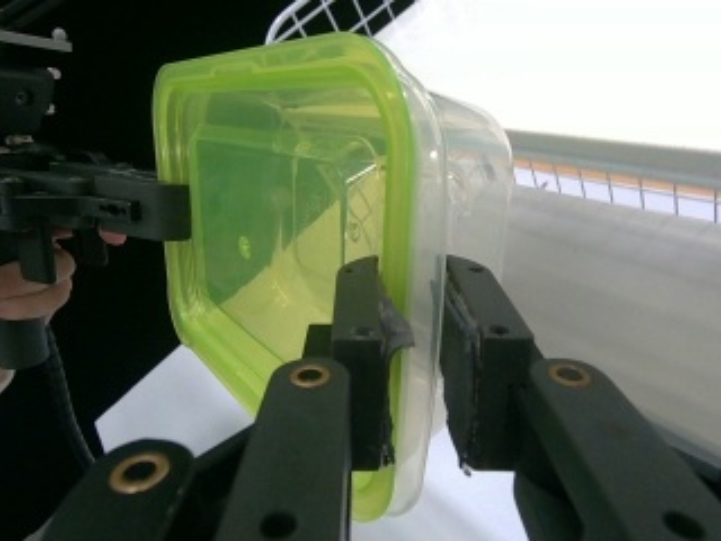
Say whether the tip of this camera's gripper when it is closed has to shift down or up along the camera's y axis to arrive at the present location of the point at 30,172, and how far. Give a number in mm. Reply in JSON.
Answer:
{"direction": "up", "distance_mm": 51}

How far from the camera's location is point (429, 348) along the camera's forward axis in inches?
3.62

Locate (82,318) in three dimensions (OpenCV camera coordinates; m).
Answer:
(-0.646, 0.113, 1.141)

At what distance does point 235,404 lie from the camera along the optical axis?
462 mm

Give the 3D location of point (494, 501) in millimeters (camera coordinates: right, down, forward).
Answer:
(82, 141, 295)

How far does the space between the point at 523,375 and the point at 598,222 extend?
0.365 metres

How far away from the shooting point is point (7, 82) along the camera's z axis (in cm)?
22.4

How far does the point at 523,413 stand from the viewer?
0.231ft

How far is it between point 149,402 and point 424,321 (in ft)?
1.675

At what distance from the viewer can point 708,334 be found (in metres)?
0.290

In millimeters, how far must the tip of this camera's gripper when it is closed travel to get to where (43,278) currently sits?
172

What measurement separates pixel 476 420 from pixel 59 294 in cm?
23.9

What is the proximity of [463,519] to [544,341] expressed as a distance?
0.129 metres

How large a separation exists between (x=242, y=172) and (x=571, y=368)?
0.142 m

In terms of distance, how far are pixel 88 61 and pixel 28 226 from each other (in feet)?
3.145

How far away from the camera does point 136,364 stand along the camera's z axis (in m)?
1.263

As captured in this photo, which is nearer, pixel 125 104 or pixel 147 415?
pixel 147 415

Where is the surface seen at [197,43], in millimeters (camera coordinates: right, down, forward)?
(-356, -495, 1070)

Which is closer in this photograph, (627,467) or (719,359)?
(627,467)

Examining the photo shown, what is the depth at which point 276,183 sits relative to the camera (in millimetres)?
174

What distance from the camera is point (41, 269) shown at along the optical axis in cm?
20.4

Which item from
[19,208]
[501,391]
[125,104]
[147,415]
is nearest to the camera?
[501,391]

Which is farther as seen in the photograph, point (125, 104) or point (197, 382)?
point (125, 104)

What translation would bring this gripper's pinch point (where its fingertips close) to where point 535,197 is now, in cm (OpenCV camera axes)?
(15.0, -7.6, 33.6)

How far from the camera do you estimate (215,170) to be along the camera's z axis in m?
0.187

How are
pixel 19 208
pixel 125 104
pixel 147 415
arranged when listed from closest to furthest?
pixel 19 208, pixel 147 415, pixel 125 104

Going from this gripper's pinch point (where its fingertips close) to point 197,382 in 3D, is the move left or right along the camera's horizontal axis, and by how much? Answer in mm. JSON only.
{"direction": "left", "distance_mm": 181}
